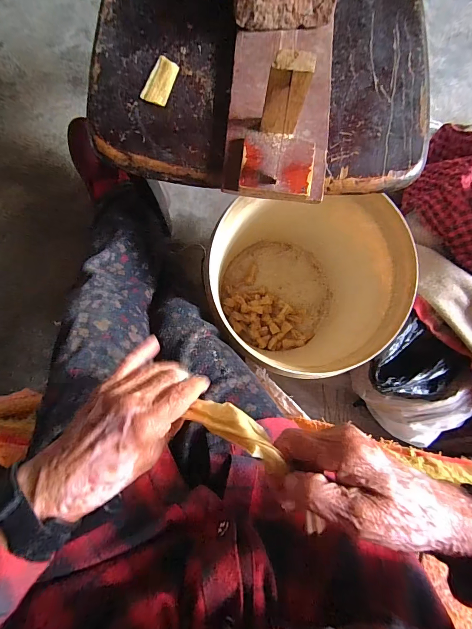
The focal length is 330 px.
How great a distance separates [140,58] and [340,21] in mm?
259

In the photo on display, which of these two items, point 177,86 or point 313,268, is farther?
point 313,268

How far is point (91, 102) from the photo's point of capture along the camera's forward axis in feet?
1.301

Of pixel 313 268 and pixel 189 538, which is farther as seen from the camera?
pixel 313 268

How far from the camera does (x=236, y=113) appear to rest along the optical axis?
0.388 metres

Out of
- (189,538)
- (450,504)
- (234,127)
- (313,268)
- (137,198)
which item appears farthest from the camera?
(313,268)

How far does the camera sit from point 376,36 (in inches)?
16.57

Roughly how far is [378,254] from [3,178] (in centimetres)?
88.1

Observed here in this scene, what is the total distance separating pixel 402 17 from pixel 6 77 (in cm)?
93.4

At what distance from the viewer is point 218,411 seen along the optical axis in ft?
0.825

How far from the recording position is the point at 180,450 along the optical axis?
0.385 m

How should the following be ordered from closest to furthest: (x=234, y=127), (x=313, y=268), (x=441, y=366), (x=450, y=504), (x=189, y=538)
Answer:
(x=450, y=504) → (x=189, y=538) → (x=234, y=127) → (x=441, y=366) → (x=313, y=268)

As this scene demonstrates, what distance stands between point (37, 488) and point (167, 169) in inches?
13.48

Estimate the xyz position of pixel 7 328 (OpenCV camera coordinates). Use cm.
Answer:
(-55.2, 3.3, 79.5)

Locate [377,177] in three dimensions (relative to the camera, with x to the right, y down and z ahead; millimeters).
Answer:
(172, -168, 402)

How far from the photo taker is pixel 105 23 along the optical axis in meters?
0.405

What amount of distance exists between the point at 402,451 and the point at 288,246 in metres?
0.510

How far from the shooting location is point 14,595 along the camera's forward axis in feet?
0.695

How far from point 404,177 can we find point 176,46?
32.7 centimetres

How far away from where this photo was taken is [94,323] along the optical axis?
1.255 feet

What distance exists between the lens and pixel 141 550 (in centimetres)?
29.5

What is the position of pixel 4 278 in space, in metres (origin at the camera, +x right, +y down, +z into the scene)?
(-0.558, -0.087, 0.794)

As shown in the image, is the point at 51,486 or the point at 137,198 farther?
the point at 137,198
